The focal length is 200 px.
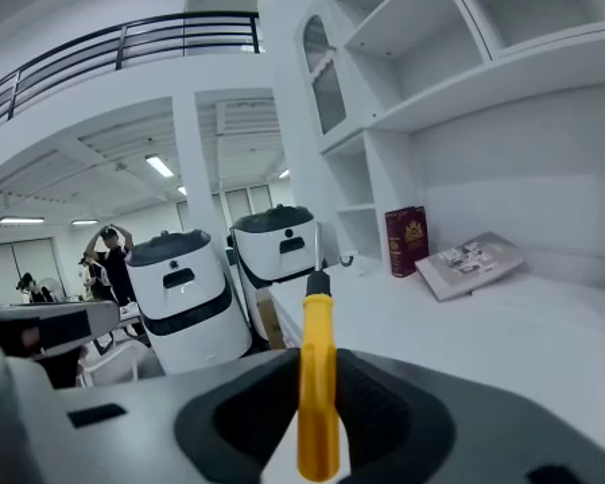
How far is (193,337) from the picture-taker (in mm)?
1053

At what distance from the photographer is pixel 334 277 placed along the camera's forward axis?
2.661 feet

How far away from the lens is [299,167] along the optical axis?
1.796 metres

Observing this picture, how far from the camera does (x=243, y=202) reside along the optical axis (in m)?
4.281

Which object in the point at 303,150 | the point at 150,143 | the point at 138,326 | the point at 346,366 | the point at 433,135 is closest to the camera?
the point at 346,366

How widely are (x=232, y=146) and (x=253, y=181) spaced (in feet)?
2.704

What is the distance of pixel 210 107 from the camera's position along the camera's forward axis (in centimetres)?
234.5

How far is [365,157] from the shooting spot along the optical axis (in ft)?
3.071

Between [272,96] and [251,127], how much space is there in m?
1.147

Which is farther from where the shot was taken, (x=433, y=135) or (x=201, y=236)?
(x=201, y=236)

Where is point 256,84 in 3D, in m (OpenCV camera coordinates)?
(-0.507, -1.677, 1.854)

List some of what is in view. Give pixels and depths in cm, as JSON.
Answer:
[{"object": "yellow bar", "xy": [318, 388], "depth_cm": 9.4}]

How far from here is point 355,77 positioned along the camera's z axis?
573 millimetres

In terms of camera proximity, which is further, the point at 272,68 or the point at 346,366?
the point at 272,68

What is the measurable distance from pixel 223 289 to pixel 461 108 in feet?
4.634

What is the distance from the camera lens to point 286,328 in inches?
28.22

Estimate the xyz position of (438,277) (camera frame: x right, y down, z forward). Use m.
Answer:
(0.366, 0.094, 0.478)

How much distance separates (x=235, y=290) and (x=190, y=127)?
5.193 ft
